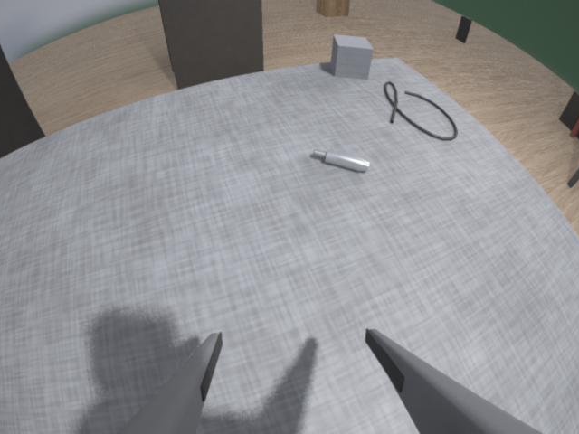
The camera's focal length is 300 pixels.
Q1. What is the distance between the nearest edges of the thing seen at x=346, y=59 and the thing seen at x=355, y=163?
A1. 5.9 inches

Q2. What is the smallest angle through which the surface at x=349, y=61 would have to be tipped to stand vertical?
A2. 0°

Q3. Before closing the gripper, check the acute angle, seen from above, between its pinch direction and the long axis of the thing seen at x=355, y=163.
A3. 21°

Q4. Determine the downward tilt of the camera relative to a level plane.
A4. 54°

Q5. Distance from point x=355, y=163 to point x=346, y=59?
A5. 6.6 inches

